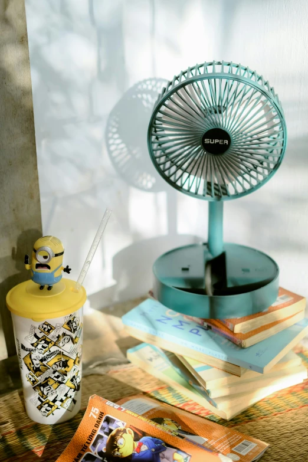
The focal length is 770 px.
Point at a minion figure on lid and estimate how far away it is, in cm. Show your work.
Position in the image: (46, 262)
Endpoints: (42, 290), (49, 236)
Size in pixels = √((49 − 42)² + (290 − 236)²) = 54 px
Physical size ≈ 6.4 cm
Depth = focal length × physical size / size in pixels = 770 × 6.4 / 54 = 91.3 cm
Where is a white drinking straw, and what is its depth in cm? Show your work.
Position in the image: (92, 249)
Endpoints: (75, 291), (110, 208)
Size in pixels = √((110 − 75)² + (291 − 208)²) = 90 px
Physical size ≈ 11.0 cm
Depth = focal length × physical size / size in pixels = 770 × 11.0 / 90 = 94.1 cm
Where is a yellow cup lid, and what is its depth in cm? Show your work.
Position in the image: (45, 300)
Endpoints: (6, 302), (86, 297)
Size in pixels = √((86 − 6)² + (302 − 297)²) = 80 px
Physical size ≈ 9.5 cm
Depth = focal length × physical size / size in pixels = 770 × 9.5 / 80 = 91.4 cm
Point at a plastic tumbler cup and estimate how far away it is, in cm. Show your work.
Position in the image: (49, 347)
Endpoints: (45, 290), (53, 423)
Size in pixels = √((53 − 45)² + (423 − 290)²) = 133 px
Physical size ≈ 15.9 cm
Depth = focal length × physical size / size in pixels = 770 × 15.9 / 133 = 92.1 cm
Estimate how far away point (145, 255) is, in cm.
122.9
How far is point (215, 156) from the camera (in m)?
0.910
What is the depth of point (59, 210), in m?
1.103
